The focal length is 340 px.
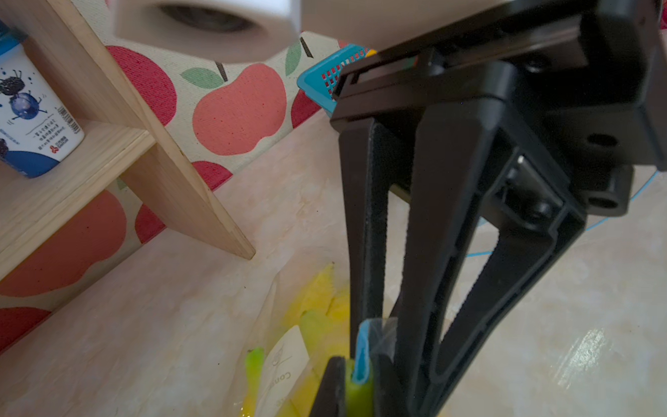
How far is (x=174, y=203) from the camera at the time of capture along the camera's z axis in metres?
0.471

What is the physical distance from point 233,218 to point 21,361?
1.049ft

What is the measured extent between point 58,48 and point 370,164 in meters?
0.339

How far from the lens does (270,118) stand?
0.666m

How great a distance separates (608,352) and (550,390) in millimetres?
61

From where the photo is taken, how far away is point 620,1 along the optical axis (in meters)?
0.059

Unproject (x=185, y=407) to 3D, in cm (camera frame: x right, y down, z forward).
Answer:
(-15.3, 19.4, 38.5)

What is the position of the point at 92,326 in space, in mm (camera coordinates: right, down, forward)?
(-329, 149, 504)

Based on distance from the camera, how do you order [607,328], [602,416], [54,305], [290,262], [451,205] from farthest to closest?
[54,305] → [290,262] → [607,328] → [602,416] → [451,205]

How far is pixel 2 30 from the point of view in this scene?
0.954 feet

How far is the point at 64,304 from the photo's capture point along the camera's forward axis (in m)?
0.582

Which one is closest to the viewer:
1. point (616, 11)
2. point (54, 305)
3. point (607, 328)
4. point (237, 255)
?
point (616, 11)

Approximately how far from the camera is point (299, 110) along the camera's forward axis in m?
0.698

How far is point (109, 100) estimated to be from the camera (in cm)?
33.2

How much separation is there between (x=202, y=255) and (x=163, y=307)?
7.9cm

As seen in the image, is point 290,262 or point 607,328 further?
point 290,262

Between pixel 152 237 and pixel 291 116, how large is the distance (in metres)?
0.325

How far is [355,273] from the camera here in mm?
114

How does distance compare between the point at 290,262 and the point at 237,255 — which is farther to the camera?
the point at 237,255

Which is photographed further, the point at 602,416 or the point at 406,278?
the point at 602,416

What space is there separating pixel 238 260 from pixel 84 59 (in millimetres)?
283

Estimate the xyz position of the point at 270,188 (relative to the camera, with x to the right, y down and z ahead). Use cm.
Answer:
(-10.3, -3.4, 57.1)

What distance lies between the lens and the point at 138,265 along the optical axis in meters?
0.554
